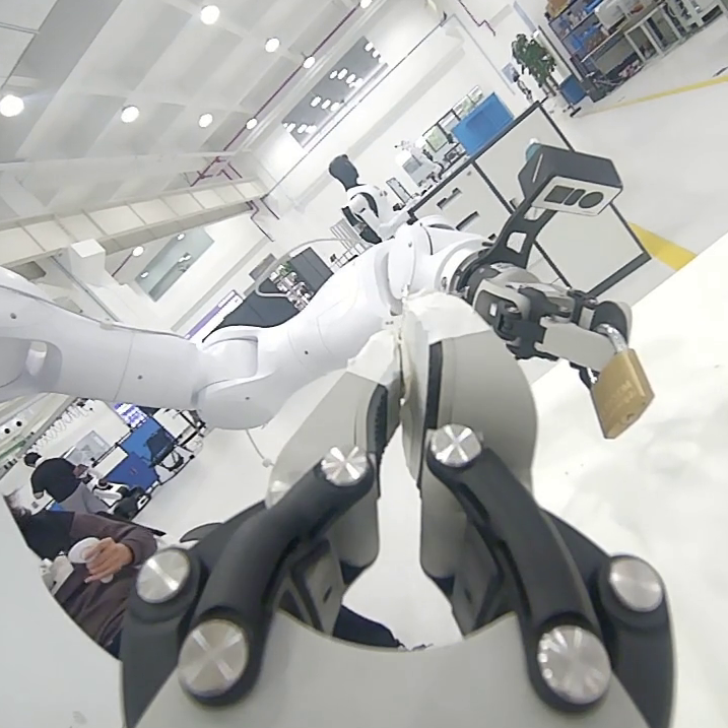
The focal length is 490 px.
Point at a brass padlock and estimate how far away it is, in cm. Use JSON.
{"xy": [622, 392], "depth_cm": 27.2}
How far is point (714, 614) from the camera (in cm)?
29.1
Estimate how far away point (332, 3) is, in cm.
617.3
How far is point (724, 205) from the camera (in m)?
2.158
